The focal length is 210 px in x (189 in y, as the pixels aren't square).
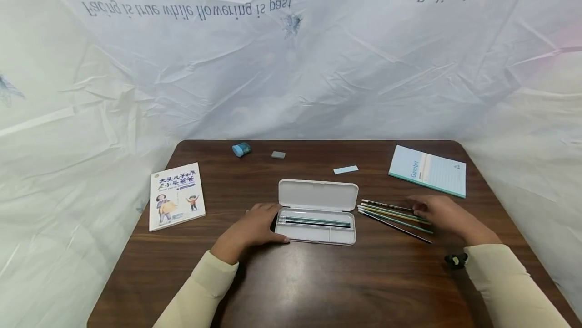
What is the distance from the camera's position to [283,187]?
0.550 metres

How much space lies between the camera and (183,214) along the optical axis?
578 mm

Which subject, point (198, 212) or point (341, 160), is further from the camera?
point (341, 160)

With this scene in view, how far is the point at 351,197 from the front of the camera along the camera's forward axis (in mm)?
541

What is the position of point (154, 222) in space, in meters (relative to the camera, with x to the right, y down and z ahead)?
(-0.364, 0.179, 0.564)

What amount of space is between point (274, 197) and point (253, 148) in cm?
23.1

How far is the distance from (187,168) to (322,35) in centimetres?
56.3

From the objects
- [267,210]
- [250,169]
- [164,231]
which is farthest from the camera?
[250,169]

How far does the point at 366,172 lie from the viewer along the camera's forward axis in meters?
0.655

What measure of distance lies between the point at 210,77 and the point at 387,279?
26.10 inches

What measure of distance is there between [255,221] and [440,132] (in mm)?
651

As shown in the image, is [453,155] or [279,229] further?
[453,155]

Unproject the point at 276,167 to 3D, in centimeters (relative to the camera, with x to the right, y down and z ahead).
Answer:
(-4.4, 2.0, 68.5)

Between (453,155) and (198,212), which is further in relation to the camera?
(453,155)

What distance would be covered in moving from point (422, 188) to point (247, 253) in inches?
20.61

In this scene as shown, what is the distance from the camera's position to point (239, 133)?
743 mm

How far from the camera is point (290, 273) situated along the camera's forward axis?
0.485 metres

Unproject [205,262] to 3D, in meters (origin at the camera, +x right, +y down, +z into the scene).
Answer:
(-0.156, 0.205, 0.389)

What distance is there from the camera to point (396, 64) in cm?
47.7

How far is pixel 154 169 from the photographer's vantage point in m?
0.678

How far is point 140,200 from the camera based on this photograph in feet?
2.052

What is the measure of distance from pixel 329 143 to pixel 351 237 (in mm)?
356

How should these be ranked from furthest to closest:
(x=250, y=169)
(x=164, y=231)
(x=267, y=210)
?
(x=250, y=169) > (x=164, y=231) > (x=267, y=210)
